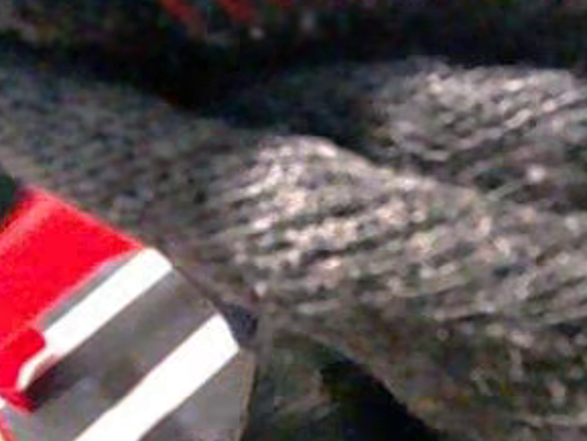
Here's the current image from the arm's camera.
Q1. i need the depth for the spot at pixel (364, 116)
A1. around 5.3 cm

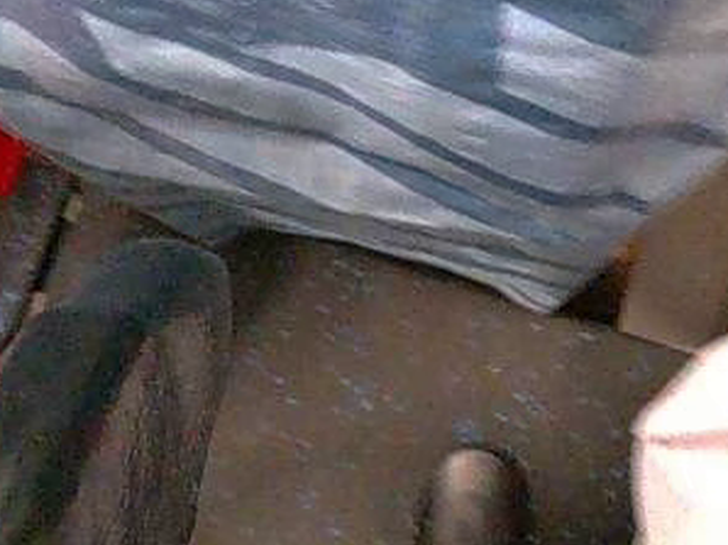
Q2. i need the depth for the spot at pixel (238, 482)
A2. around 65.6 cm

